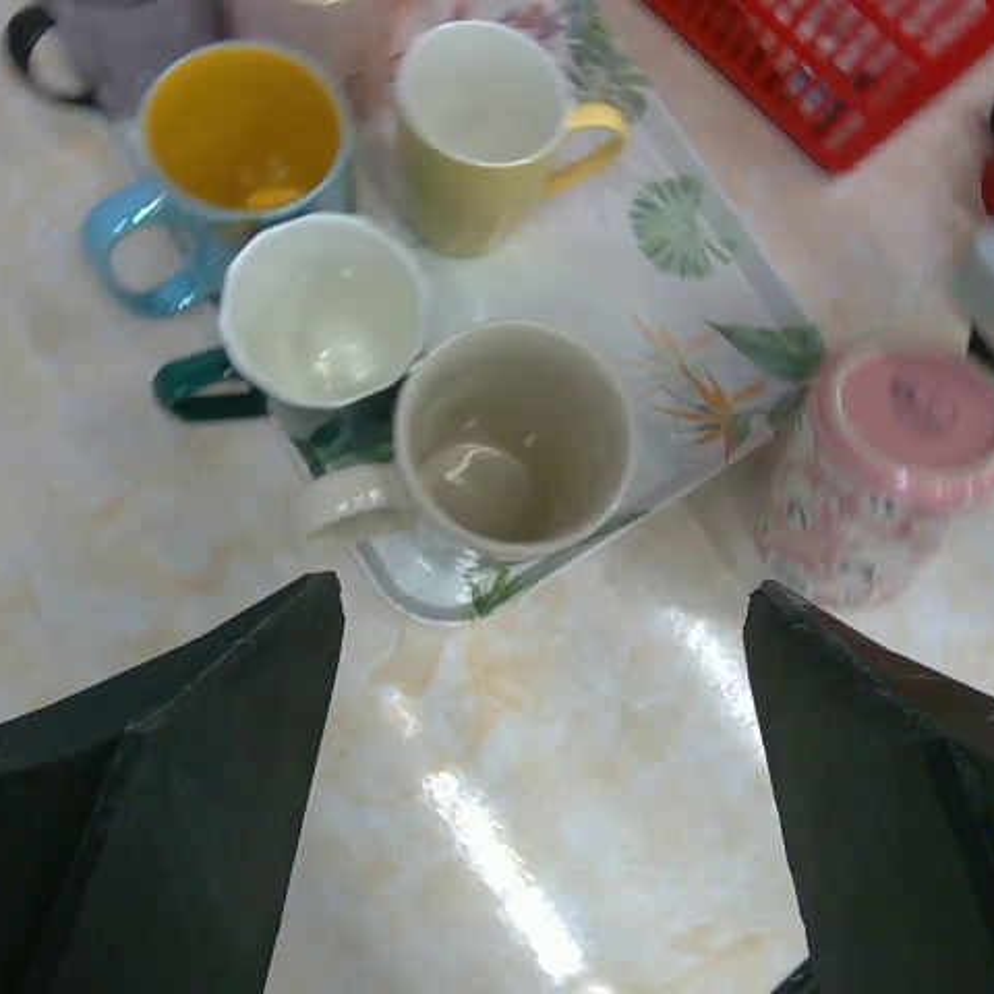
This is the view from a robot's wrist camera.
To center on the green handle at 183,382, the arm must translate left.
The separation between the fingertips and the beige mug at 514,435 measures twenty-six centimetres.
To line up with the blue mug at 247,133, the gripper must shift left.
